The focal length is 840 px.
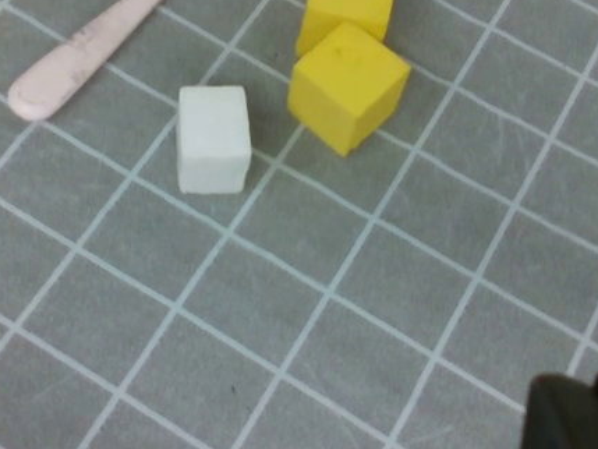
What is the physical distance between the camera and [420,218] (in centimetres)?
37.2

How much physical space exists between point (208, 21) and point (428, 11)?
0.356ft

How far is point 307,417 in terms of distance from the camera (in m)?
0.330

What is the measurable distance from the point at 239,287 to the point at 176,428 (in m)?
0.062

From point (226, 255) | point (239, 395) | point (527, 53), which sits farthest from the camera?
point (527, 53)

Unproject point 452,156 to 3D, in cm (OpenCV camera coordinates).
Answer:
(6.9, -3.1, 38.6)

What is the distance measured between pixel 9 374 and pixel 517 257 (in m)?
0.216

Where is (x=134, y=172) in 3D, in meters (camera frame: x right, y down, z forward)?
(-0.071, -0.023, 0.362)

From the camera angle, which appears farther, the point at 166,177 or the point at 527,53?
the point at 527,53

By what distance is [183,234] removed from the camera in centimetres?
35.3

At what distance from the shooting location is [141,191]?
0.358 meters

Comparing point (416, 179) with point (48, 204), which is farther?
point (416, 179)

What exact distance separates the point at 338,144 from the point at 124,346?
0.414ft

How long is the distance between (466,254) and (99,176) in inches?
6.33

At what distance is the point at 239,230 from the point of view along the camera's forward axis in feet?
1.172

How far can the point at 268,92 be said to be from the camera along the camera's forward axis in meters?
0.386

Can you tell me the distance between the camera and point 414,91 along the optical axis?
398 millimetres

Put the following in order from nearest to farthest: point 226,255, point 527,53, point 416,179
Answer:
point 226,255
point 416,179
point 527,53

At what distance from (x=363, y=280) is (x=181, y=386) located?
0.285 ft

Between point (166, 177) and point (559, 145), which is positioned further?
point (559, 145)

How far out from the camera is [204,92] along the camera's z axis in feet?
1.115

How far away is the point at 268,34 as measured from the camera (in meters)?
0.399

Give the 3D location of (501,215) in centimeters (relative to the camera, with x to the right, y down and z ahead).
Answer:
(8.9, -0.4, 37.8)
